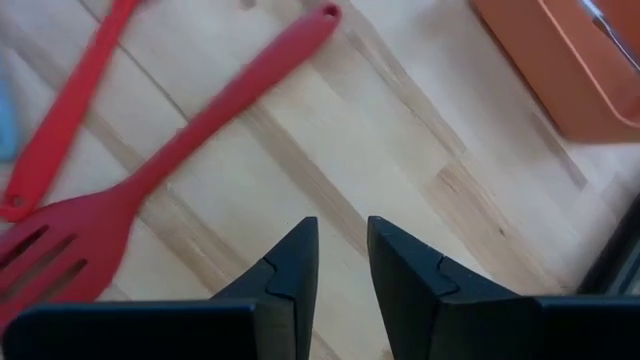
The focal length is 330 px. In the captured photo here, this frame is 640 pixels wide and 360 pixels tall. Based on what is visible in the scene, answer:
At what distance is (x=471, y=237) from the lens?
0.238m

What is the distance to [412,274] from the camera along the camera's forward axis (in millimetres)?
71

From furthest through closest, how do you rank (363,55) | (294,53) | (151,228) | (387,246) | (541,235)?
(541,235) > (363,55) > (294,53) > (151,228) > (387,246)

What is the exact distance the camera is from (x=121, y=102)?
187 millimetres

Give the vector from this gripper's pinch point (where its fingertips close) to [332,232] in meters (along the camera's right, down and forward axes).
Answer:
(-0.001, 0.016, 0.102)

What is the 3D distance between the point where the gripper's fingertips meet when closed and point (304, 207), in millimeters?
101

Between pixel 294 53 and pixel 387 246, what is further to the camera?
pixel 294 53

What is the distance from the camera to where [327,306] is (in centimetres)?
20.4

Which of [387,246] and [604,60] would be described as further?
[604,60]

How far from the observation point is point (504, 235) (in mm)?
246

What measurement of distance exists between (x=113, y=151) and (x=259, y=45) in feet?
0.362

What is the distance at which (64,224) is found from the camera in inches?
6.61

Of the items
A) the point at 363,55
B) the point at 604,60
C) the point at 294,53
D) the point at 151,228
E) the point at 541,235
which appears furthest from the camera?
the point at 604,60

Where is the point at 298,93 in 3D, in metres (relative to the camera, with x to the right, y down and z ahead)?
(-0.013, -0.057, 0.217)

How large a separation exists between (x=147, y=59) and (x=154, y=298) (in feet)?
0.457

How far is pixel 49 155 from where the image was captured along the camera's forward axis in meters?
0.169

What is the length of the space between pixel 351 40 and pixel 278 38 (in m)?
0.055

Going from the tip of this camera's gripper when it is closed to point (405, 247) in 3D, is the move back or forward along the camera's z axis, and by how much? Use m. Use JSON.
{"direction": "back", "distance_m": 0.028}

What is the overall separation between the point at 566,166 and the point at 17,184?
377mm

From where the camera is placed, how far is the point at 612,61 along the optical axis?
0.968 feet

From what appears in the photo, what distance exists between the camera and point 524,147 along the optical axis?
261 millimetres

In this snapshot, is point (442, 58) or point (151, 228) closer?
point (151, 228)

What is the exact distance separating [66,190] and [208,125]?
0.083 m

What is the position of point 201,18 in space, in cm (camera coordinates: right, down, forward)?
(-7.4, -10.2, 20.6)

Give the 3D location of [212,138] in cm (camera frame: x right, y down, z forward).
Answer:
(-6.4, -2.4, 19.8)

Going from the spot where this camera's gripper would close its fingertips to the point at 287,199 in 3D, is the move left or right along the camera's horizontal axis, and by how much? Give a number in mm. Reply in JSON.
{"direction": "left", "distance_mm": 30}

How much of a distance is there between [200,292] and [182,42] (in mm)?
152
